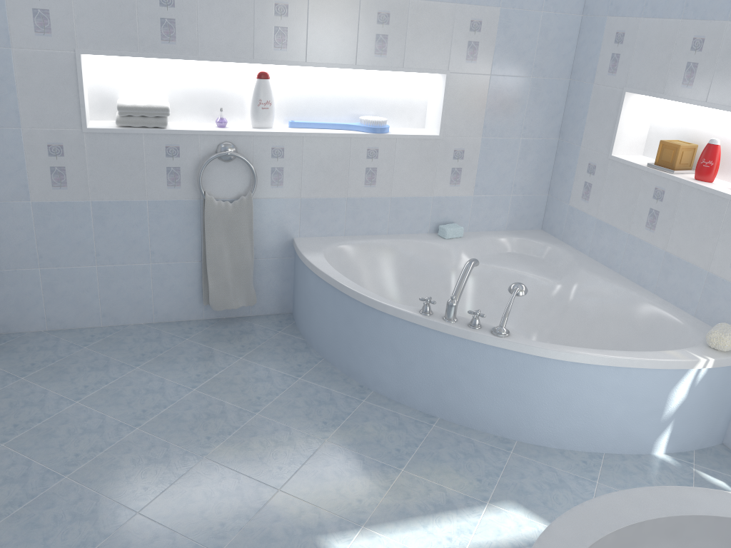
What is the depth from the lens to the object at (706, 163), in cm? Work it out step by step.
Opposite edges: (714, 138), (703, 181)
Actual size across the line of sight: about 19.6 cm
Size in the image = sqrt((714 - 703)^2 + (181 - 138)^2) = 44 px
Focal length: about 630 px
Depth = focal length * actual size / size in the image = 630 * 19.6 / 44 = 280.6 cm
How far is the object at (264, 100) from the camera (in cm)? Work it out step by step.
Opposite edges: (262, 71), (262, 128)
Actual size across the line of sight: about 28.7 cm
Size in the image = 128 - 71 = 57 px
Depth = focal length * actual size / size in the image = 630 * 28.7 / 57 = 317.2 cm
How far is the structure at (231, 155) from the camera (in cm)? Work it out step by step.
Opposite edges: (198, 176), (257, 176)
Actual size across the line of sight: about 29.0 cm
Size in the image = 257 - 198 = 59 px
Depth = focal length * actual size / size in the image = 630 * 29.0 / 59 = 309.7 cm
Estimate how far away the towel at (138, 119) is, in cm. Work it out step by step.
Opposite edges: (115, 119), (167, 123)
Actual size across the line of sight: about 24.7 cm
Size in the image = sqrt((167 - 115)^2 + (123 - 119)^2) = 52 px
Depth = focal length * actual size / size in the image = 630 * 24.7 / 52 = 299.2 cm
